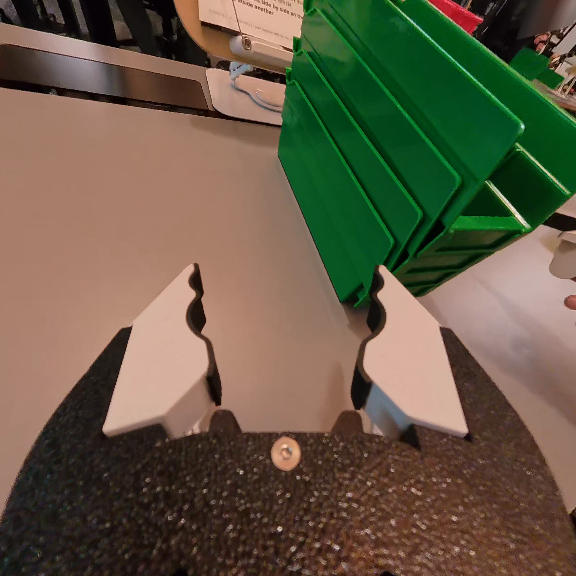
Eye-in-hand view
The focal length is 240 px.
What depth does the camera see pixel column 357, row 260 at?
Estimated at 21.5 cm.

I need to know which of pixel column 31, row 379 and pixel column 16, row 182 is farther from the camera.
It would be pixel column 16, row 182.

What's the spatial distance between pixel column 31, row 379 and pixel column 38, row 212?
15.3 cm

Which lies at the greater depth: pixel column 11, row 550 or pixel column 148, row 124?
Pixel column 148, row 124 is more distant.

Depth reading at pixel column 93, row 176?
Approximately 25.6 cm.

What's the length of the vector from pixel column 148, row 124 to pixel column 11, row 550?
It comes to 41.5 cm.

Calculate the distance from pixel column 357, row 260 to pixel column 16, row 182.
About 32.6 cm, straight-line.

Tell me the distance from the viewpoint to pixel column 38, row 212.
The depth is 21.8 cm.

